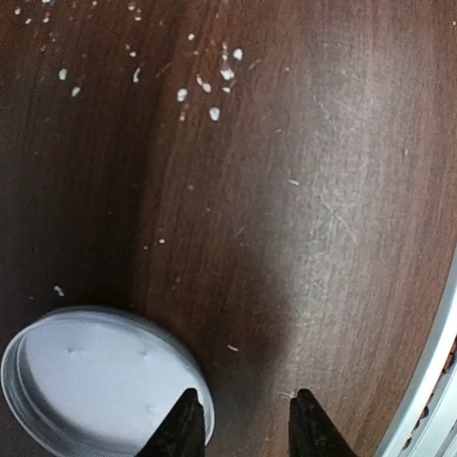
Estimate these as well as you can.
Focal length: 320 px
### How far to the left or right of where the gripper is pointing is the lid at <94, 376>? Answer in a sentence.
With respect to the gripper tips, the lateral displacement of the lid at <94, 376> is 2.5in left.

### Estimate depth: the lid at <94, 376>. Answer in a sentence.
Relative to the camera, the lid at <94, 376> sits at a depth of 4.5in.

